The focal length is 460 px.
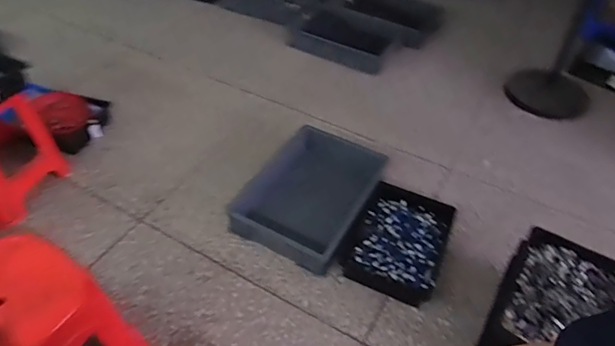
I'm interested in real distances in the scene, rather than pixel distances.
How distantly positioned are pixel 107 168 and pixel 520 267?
1727mm

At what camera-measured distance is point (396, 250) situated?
5.790 ft

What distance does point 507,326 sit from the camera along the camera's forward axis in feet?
4.407

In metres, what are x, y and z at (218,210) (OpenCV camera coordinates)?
(-0.378, 0.160, 1.961)

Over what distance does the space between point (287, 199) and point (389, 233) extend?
0.462 metres

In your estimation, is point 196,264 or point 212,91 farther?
point 212,91

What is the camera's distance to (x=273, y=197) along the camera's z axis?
201.2cm

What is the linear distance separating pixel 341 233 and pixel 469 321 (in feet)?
1.774

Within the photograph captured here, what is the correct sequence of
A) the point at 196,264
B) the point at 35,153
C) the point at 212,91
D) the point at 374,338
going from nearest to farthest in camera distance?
the point at 374,338, the point at 196,264, the point at 35,153, the point at 212,91

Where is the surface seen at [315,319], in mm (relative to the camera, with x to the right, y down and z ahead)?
(28, 504, 1620)

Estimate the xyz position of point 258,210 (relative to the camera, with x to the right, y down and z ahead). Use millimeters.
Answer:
(-210, 161, 1986)

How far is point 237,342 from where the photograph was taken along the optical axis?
1.538 metres

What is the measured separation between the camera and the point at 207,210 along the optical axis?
6.387 feet

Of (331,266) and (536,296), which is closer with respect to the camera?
(536,296)

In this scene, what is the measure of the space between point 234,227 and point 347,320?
1.773ft

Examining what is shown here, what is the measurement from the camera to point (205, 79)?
2803 mm

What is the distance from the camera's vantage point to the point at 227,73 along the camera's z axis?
2854 millimetres

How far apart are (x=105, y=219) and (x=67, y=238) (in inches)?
6.16

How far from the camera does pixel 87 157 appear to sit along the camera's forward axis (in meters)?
2.182

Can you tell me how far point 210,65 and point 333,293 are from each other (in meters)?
1.749

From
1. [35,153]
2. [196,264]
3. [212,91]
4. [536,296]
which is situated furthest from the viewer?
[212,91]

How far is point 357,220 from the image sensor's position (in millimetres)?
1832

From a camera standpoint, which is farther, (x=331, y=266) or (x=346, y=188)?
(x=346, y=188)
